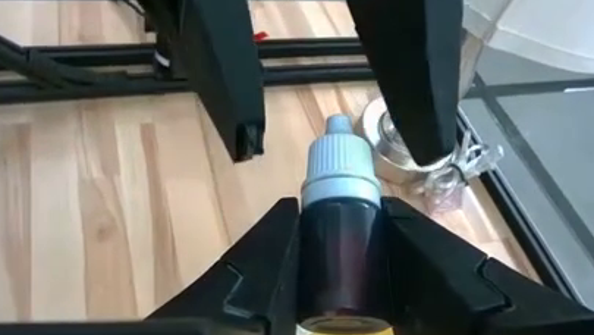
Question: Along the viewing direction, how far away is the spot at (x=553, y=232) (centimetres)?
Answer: Its depth is about 174.3 centimetres.

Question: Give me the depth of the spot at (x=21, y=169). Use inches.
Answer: About 19.6 inches from the camera.

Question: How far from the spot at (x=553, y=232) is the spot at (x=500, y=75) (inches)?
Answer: Roughly 33.7 inches in a straight line.

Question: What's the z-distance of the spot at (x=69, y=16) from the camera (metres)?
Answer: The depth is 0.634 metres.

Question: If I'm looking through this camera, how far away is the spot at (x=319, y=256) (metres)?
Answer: I'd say 0.091 metres.

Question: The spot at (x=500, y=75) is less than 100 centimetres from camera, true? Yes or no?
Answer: No

